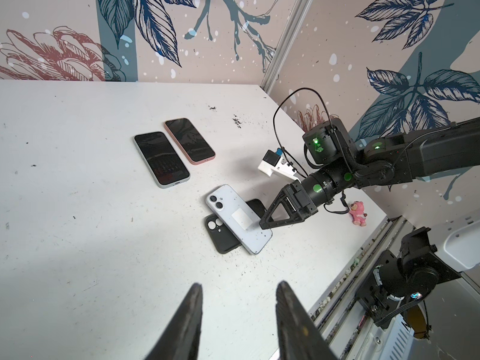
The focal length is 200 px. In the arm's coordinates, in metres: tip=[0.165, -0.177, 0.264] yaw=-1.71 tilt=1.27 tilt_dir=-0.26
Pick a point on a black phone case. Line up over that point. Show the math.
Black phone case: pixel (225, 240)
Spot straight below the gripper: (168, 356)
Error right in the picture ≈ 0.069 m
Error up in the picture ≈ 0.162 m
Picture right, in the arm's axes = (cos(yaw), sin(yaw)) = (cos(-1.71), sin(-1.71)) = (-0.139, -0.990)
Picture up, in the arm's axes = (-sin(yaw), cos(yaw)) = (0.990, -0.139)
Move = error right · picture right + error up · picture up = 0.069 · (-0.139, -0.990) + 0.162 · (0.990, -0.139) = (0.151, -0.091) m
Goal = tip + move = (0.165, -0.177) + (0.151, -0.091) = (0.316, -0.268) m
Length of the move = √(0.151² + (-0.091)²) = 0.176 m
Already lined up (within 0.02 m)? 0.176 ≥ 0.02, so no
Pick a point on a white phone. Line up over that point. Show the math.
White phone: pixel (225, 201)
Spot straight below the gripper: (168, 356)
Error right in the picture ≈ 0.062 m
Error up in the picture ≈ 0.239 m
Picture right, in the arm's axes = (cos(yaw), sin(yaw)) = (cos(-1.71), sin(-1.71)) = (-0.139, -0.990)
Picture up, in the arm's axes = (-sin(yaw), cos(yaw)) = (0.990, -0.139)
Move = error right · picture right + error up · picture up = 0.062 · (-0.139, -0.990) + 0.239 · (0.990, -0.139) = (0.228, -0.095) m
Goal = tip + move = (0.165, -0.177) + (0.228, -0.095) = (0.393, -0.272) m
Length of the move = √(0.228² + (-0.095)²) = 0.247 m
Already lined up (within 0.02 m)? 0.247 ≥ 0.02, so no
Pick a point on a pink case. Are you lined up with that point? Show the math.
Pink case: pixel (195, 163)
Spot straight below the gripper: (168, 356)
Error right in the picture ≈ -0.014 m (measured in the arm's xy plane; from this camera angle, the point appears right of the landing spot)
Error up in the picture ≈ 0.330 m
Picture right, in the arm's axes = (cos(yaw), sin(yaw)) = (cos(-1.71), sin(-1.71)) = (-0.139, -0.990)
Picture up, in the arm's axes = (-sin(yaw), cos(yaw)) = (0.990, -0.139)
Move = error right · picture right + error up · picture up = -0.014 · (-0.139, -0.990) + 0.330 · (0.990, -0.139) = (0.329, -0.032) m
Goal = tip + move = (0.165, -0.177) + (0.329, -0.032) = (0.494, -0.209) m
Length of the move = √(0.329² + (-0.032)²) = 0.331 m
Lined up (within 0.02 m)? 0.331 ≥ 0.02, so no
